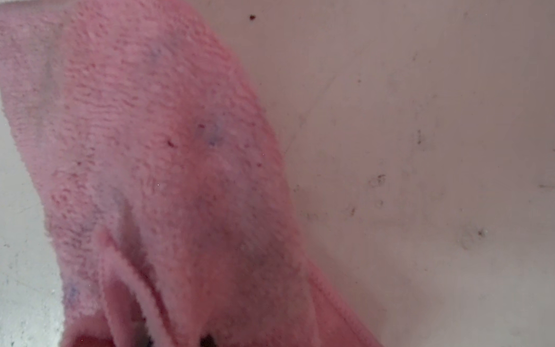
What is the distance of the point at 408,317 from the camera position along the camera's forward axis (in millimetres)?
161

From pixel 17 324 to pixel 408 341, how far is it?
16.9 cm

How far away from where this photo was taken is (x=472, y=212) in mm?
158

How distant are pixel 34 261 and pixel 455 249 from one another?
17.6cm

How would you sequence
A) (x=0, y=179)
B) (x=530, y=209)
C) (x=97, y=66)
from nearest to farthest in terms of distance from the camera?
(x=97, y=66), (x=0, y=179), (x=530, y=209)

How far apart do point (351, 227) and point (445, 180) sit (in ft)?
0.126

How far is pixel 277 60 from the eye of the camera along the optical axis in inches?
5.67

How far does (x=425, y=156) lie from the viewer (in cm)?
15.4

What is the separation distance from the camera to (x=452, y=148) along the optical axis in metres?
0.155

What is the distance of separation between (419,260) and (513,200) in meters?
0.039

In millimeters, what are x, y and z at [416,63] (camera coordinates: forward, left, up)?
(150, -50, 40)

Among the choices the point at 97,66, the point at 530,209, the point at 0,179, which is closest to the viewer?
the point at 97,66

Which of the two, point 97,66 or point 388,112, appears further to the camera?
point 388,112

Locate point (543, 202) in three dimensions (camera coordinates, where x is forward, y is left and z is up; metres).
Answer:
(0.160, -0.094, -0.009)

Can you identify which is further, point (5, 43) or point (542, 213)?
point (542, 213)

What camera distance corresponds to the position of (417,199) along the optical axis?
156 mm

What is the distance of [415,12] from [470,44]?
0.074 feet

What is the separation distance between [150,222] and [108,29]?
0.185 feet

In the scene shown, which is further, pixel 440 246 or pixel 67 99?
pixel 440 246

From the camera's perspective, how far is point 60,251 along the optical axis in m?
0.100

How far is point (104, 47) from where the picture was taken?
97 millimetres

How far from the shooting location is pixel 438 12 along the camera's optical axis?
14.9 centimetres

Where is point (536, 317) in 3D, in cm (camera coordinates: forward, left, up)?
(16.5, -9.3, -5.0)
